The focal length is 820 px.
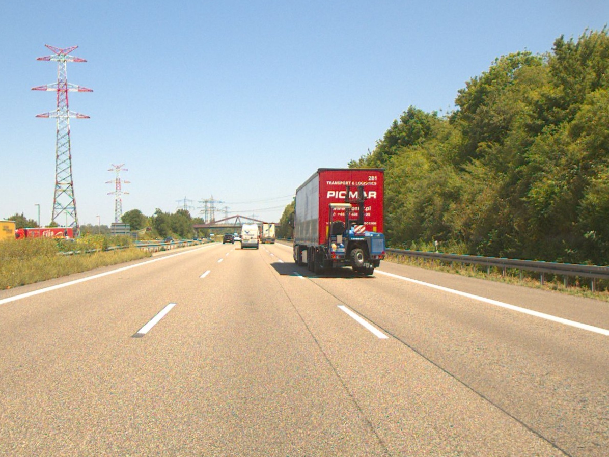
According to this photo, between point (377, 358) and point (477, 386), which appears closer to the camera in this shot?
point (477, 386)

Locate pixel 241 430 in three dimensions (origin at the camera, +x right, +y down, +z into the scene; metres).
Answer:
(-0.49, 1.51, 6.42)

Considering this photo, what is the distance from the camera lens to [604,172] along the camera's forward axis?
29.8m

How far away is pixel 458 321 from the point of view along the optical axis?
15.0 meters

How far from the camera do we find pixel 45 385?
8.19 m

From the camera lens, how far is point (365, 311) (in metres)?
17.1

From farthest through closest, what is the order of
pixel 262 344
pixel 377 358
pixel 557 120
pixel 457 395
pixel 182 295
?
pixel 557 120 > pixel 182 295 > pixel 262 344 > pixel 377 358 > pixel 457 395

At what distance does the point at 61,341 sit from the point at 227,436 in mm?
6057

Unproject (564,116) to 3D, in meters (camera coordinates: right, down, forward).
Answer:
(12.01, -4.93, 38.76)

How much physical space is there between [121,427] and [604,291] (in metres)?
19.5

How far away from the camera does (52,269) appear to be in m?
27.8

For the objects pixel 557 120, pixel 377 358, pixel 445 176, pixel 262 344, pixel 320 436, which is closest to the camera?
pixel 320 436

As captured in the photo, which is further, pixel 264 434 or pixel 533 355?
pixel 533 355

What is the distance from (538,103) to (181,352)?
33.4m

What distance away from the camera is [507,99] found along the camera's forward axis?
187 ft

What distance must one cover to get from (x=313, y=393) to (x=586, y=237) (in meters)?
24.0

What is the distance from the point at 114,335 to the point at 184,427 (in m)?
5.99

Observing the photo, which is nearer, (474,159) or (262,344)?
(262,344)

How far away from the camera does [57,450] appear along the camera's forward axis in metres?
5.78

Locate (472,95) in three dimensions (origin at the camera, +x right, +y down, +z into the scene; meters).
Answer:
(12.02, -9.13, 59.69)

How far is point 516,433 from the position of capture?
6.55 m

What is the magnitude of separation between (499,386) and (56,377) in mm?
4633

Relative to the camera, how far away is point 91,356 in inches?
401
